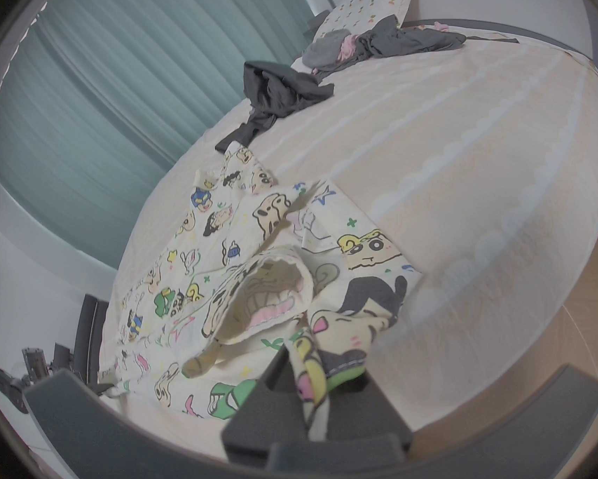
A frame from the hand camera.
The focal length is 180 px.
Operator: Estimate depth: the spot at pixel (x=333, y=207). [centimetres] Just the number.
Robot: 14.9
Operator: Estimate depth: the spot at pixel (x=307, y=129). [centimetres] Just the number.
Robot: 26.7
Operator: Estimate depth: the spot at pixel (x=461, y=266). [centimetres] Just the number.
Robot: 8.6
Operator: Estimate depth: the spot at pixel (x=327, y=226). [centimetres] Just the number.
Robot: 14.0
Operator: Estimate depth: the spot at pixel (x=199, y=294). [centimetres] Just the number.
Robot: 16.9
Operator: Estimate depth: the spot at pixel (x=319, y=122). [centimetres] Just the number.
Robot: 26.1
